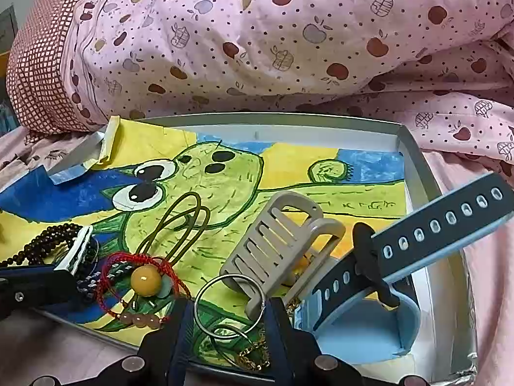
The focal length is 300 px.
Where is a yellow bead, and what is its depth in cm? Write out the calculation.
Pixel: (144, 281)
Endpoints: (145, 264), (145, 297)
Size in pixels = 297 - 264 = 33 px
True size ≈ 1.9 cm
Distance = focal length * true size / size in pixels = 300 * 1.9 / 33 = 17.3 cm
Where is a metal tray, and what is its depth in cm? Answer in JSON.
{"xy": [445, 347], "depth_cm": 10.8}
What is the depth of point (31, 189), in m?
0.25
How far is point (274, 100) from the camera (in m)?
0.29
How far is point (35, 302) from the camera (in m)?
0.13
